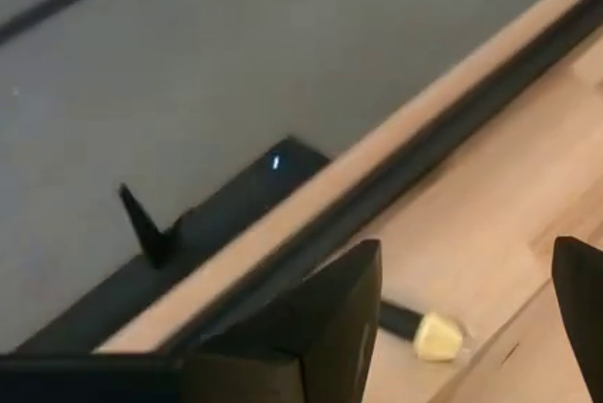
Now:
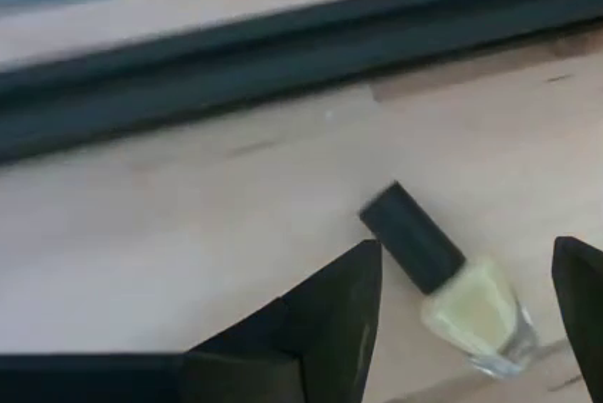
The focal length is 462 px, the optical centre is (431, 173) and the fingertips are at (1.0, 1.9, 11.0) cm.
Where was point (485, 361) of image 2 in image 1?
[454, 362]
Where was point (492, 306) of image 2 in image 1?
[445, 332]
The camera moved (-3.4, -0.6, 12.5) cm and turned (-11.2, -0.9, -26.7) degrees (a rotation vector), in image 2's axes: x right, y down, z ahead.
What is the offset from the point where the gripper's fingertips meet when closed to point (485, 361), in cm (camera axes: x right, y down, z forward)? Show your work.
Same point in image 1: (454, 362)
Lens distortion: small
Without the rotation = (454, 362) rotated by (11.2, 0.9, 26.7) degrees = (397, 259)
Parallax in y = 259 - 361 = -102 px
Pixels from centre = 259 - 173 = 86 px
Depth = (focal length * move down - pixels from centre * move ahead) / parallax = (462 * (-0.6) - 86 * 12.5) / (-102) = (-277.2 - 1075) / (-102) = -1352.2 / (-102) = 13.3 cm
Right of the camera = (x - centre x) * depth / focal length = (485 - 431) * 13.3 / 462 = 1.6 cm
Down from the camera = (y - centre y) * depth / focal length = (361 - 173) * 13.3 / 462 = 5.4 cm
From the fingertips = (right, down, depth) - fingertips = (1.6, 5.4, 13.3) - (1.0, 1.9, 11.0) = (0.6, 3.5, 2.3) cm
Between the fingers? no
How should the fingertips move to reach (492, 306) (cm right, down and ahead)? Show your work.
Same point in image 1: (445, 332)
Lens distortion: small
Without the rotation = (445, 332) rotated by (11.2, 0.9, 26.7) degrees = (402, 231)
Parallax in x = 402 - 492 = -90 px
Pixels from centre = 402 - 431 = -29 px
Depth = (focal length * move right - pixels from centre * move ahead) / parallax = (462 * (-3.4) - (-29) * 12.5) / (-90) = (-1570.8 - (-362.5)) / (-90) = -1208.3 / (-90) = 13.4 cm
Right of the camera = (x - centre x) * depth / focal length = (492 - 431) * 13.4 / 462 = 1.8 cm
Down from the camera = (y - centre y) * depth / focal length = (306 - 173) * 13.4 / 462 = 3.9 cm
From the fingertips = (right, down, depth) - fingertips = (1.8, 3.9, 13.4) - (1.0, 1.9, 11.0) = (0.8, 2.0, 2.4) cm
Between the fingers? no
